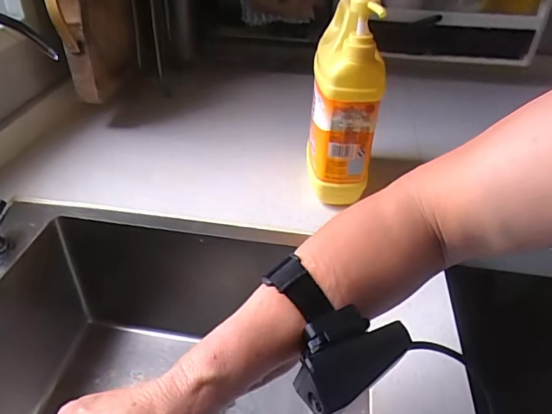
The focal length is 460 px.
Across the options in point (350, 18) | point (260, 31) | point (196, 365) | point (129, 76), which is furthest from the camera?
point (260, 31)

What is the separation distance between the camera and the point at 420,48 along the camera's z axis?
1.039m

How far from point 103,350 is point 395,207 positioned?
1.629 feet

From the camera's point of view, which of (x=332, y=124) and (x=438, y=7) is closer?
(x=332, y=124)

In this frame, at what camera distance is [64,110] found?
2.352ft

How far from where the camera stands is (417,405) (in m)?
0.372

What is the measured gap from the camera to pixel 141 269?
1.988 feet

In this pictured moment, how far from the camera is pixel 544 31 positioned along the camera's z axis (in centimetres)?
89.0

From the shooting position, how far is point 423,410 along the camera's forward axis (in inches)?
14.60

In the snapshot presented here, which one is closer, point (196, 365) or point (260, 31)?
point (196, 365)

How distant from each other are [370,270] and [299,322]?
5.6cm

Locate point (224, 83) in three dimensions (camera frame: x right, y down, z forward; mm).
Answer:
(-124, -296, 1085)

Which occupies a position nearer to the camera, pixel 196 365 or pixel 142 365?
pixel 196 365

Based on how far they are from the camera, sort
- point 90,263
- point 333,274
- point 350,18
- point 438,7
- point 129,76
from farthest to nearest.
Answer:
1. point 438,7
2. point 129,76
3. point 90,263
4. point 350,18
5. point 333,274

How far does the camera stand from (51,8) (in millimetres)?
595

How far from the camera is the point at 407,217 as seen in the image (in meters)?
0.298

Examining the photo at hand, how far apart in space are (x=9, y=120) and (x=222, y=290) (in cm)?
42.1

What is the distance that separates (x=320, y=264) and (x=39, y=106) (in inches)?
23.39

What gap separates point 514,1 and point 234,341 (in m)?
1.044

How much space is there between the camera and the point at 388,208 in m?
0.303

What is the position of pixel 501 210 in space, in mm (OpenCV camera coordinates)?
(122, 2, 251)

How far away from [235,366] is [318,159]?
1.109 ft

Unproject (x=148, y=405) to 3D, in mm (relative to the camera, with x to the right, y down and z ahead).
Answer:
(-67, 104, 238)
